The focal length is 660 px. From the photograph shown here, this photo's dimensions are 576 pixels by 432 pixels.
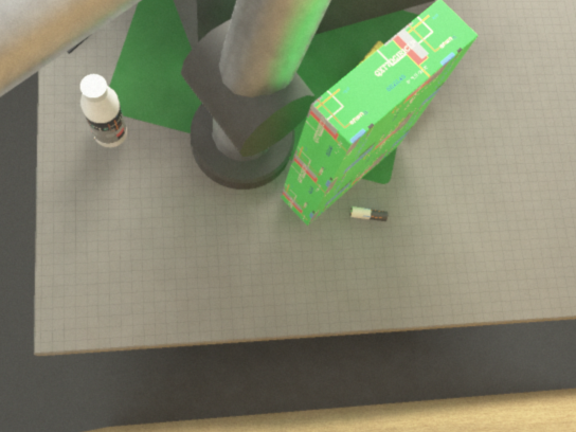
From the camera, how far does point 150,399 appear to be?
1.454 meters

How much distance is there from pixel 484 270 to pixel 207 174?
0.403 metres

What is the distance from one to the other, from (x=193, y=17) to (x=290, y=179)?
0.807 ft

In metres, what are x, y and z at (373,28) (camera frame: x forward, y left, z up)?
(0.999, -0.128, 0.282)

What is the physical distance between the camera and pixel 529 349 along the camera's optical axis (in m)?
1.583

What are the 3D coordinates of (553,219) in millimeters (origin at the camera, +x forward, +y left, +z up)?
(946, -378, -5)

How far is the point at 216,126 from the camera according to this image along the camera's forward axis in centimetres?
82.4

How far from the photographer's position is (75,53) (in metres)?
0.934

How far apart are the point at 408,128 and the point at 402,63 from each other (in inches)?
8.78

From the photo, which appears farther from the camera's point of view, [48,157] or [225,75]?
[48,157]

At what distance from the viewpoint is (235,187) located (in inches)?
35.26

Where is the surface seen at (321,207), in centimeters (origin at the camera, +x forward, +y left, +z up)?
(84.5, -4.3, 1.1)

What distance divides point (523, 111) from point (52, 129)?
0.678 meters

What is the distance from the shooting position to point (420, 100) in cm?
73.8

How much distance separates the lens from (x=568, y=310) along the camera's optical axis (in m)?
0.911

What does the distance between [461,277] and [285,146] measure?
0.300 metres

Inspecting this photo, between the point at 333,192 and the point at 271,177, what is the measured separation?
0.112 m

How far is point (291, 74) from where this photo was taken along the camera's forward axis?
2.285ft

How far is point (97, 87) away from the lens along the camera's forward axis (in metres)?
0.778
